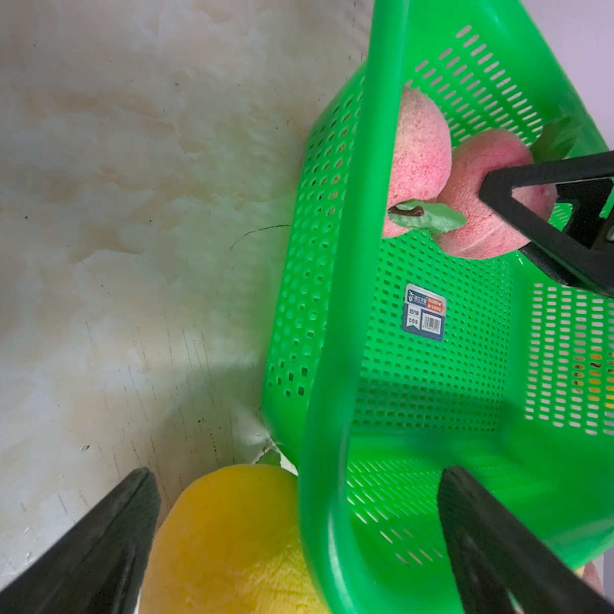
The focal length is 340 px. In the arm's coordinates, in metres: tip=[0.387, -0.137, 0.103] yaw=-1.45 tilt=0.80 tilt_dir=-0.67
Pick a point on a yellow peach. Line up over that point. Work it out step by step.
Yellow peach: at (229, 542)
Going straight down, the gripper lands at: (285, 485)
Error right in the image ≈ -0.002 m
Error up in the image ≈ -0.028 m
Image right, in the arm's axes = (cos(yaw), sin(yaw)) = (cos(-1.45), sin(-1.45)) = (0.121, -0.993)
Image up, in the arm's axes = (-sin(yaw), cos(yaw)) = (0.993, 0.121)
Move = error right · image right + error up · image up = -0.002 · (0.121, -0.993) + (-0.028) · (0.993, 0.121) = (-0.028, -0.001) m
Goal = tip + move = (0.387, -0.137) + (-0.028, -0.001) = (0.359, -0.138) m
Length of the move = √((-0.028)² + (-0.001)²) = 0.028 m
Lined up to begin with (within 0.02 m)? 0.028 ≥ 0.02, so no
